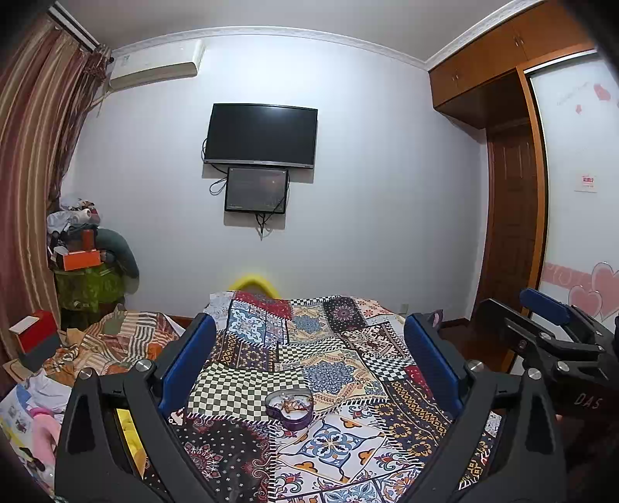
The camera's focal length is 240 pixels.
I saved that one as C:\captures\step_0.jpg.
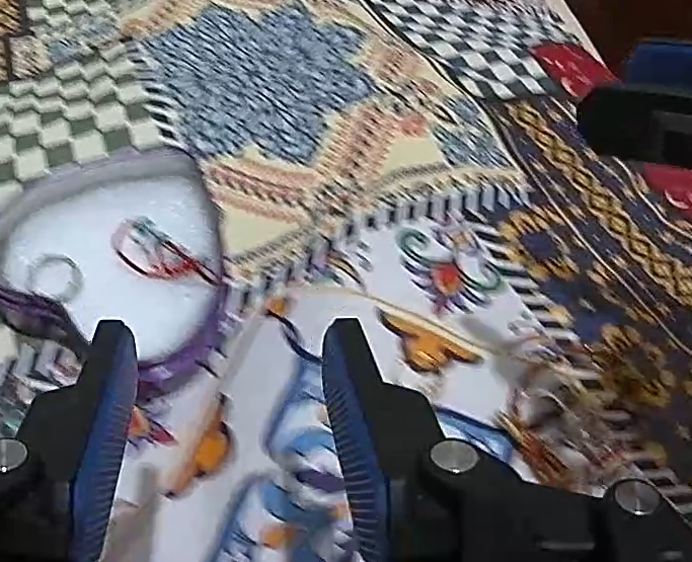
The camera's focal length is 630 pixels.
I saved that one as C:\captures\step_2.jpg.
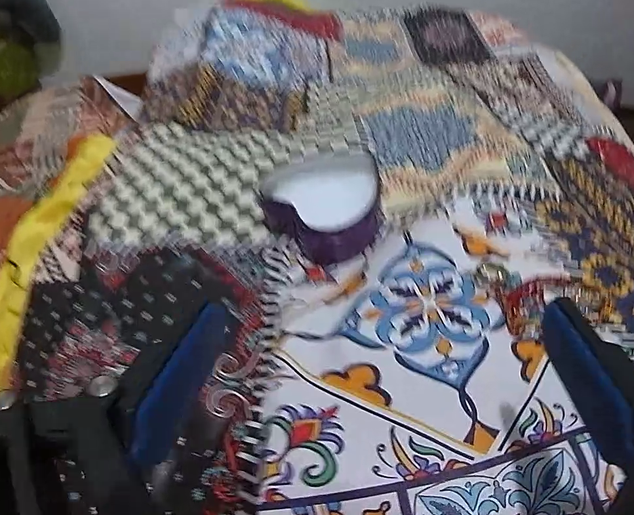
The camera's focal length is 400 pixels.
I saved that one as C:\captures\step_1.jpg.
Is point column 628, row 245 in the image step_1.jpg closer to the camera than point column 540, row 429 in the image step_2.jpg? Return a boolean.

false

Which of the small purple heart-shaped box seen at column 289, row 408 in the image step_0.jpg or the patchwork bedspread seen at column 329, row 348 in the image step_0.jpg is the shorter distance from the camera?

small purple heart-shaped box

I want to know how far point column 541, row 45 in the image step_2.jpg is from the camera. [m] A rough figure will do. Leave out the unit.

0.4

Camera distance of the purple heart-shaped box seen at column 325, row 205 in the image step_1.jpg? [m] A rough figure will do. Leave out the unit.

0.3

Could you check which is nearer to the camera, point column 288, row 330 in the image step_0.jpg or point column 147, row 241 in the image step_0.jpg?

point column 288, row 330 in the image step_0.jpg

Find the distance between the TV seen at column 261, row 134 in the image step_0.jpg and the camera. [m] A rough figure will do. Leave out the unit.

1.4

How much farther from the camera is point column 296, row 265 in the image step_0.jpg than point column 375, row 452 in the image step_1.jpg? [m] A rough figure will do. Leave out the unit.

1.5

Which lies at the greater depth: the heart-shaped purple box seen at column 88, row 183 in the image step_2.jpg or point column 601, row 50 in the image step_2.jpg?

point column 601, row 50 in the image step_2.jpg

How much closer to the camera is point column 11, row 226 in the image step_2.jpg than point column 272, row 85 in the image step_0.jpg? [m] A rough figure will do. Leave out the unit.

1.2

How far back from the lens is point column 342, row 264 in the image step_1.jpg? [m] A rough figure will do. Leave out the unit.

0.3

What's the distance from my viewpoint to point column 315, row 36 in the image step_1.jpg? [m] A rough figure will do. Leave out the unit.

0.7

